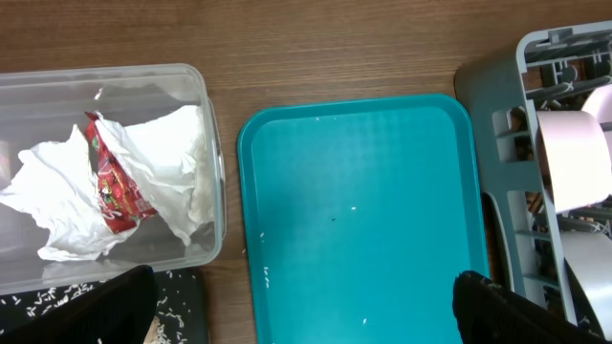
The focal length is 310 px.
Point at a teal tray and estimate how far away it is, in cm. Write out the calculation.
Pixel: (363, 210)
Edges: (246, 236), (481, 215)
Size in pixels = sqrt((481 - 246)^2 + (236 - 215)^2) = 236 px
Real size: about 30.5 cm
Depth = focal length * real size / size in pixels = 310 * 30.5 / 236 = 40.1 cm
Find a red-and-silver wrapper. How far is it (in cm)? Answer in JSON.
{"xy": [113, 186], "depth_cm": 32.7}
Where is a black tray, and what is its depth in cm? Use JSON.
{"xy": [182, 306], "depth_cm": 36.4}
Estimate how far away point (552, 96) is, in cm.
40.5
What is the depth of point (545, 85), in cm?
43.2
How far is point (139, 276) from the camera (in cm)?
8.6
